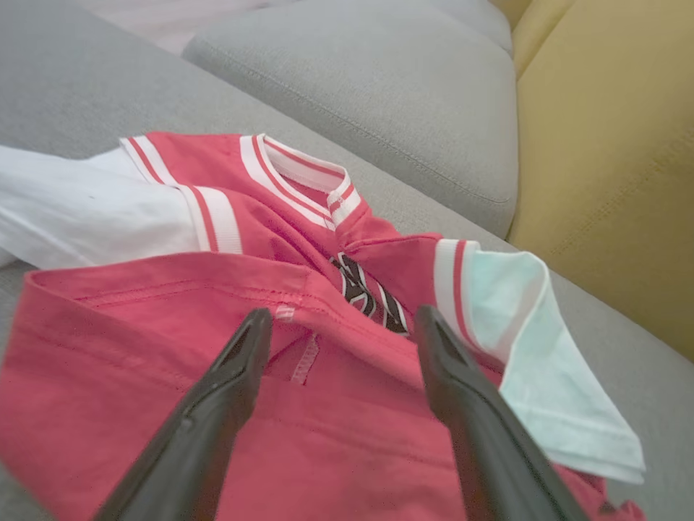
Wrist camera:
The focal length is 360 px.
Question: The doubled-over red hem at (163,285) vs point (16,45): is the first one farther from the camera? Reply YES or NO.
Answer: NO

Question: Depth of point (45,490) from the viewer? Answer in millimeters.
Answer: The depth is 102 millimeters.

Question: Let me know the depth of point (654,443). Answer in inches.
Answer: Estimated at 9.6 inches.

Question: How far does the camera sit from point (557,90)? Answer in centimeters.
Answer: 77.0 centimeters.

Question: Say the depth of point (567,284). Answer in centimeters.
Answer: Its depth is about 37.7 centimeters.

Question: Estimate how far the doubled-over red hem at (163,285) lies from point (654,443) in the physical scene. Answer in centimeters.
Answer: Somewhere around 33.5 centimeters.

